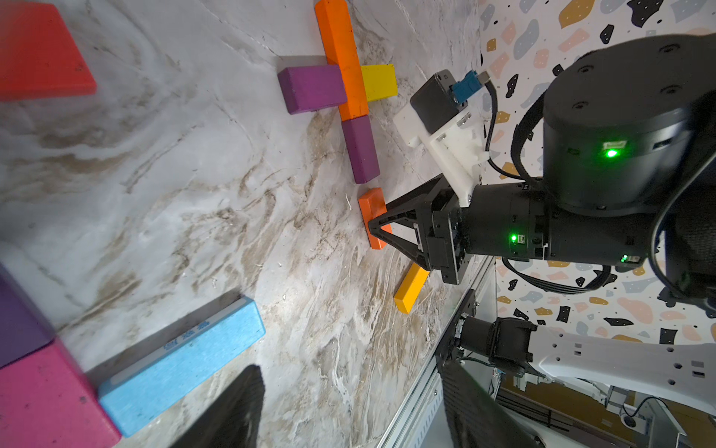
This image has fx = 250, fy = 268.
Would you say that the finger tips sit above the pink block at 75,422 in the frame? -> yes
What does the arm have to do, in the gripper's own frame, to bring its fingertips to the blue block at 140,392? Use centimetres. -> left: 11.5 cm / down: 4.5 cm / forward: 2.2 cm
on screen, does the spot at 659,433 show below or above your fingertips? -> below
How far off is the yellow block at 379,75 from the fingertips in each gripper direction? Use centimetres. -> right: 2.7 cm / up: 10.7 cm / forward: 24.6 cm
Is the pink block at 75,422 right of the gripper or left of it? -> left
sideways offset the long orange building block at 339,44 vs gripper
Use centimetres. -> left: 1.2 cm
